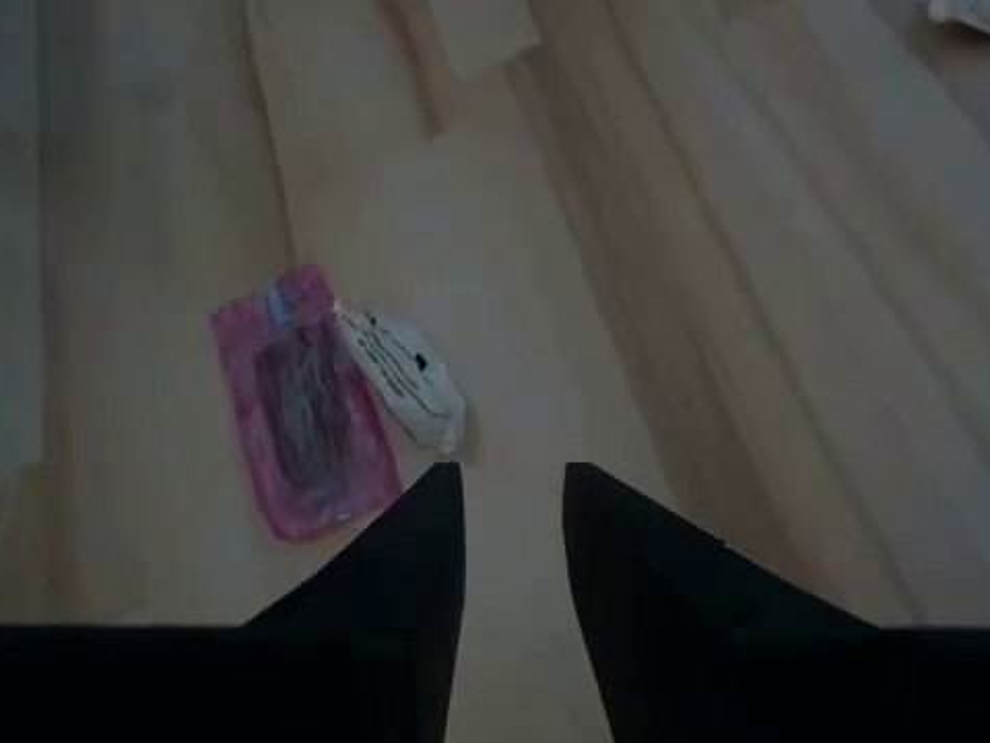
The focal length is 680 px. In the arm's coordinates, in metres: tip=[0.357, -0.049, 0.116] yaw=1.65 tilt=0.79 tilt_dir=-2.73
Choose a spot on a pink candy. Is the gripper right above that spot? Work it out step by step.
Pink candy: pixel (306, 403)
Going straight down, the gripper lands at: (604, 567)
Offset right in the picture ≈ -0.110 m
Offset up in the picture ≈ 0.065 m
Picture right, in the arm's axes = (cos(yaw), sin(yaw)) = (cos(1.65), sin(1.65)) = (-0.079, 0.997)
Picture up, in the arm's axes = (-sin(yaw), cos(yaw)) = (-0.997, -0.079)
Move = offset right * picture right + offset up * picture up = -0.110 * (-0.079, 0.997) + 0.065 * (-0.997, -0.079) = (-0.056, -0.115) m
New position = tip + move = (0.357, -0.049) + (-0.056, -0.115) = (0.301, -0.164) m
Distance to move = sqrt((-0.056)^2 + (-0.115)^2) = 0.128 m
Lined up (within 0.02 m)? 0.128 >= 0.02, so no
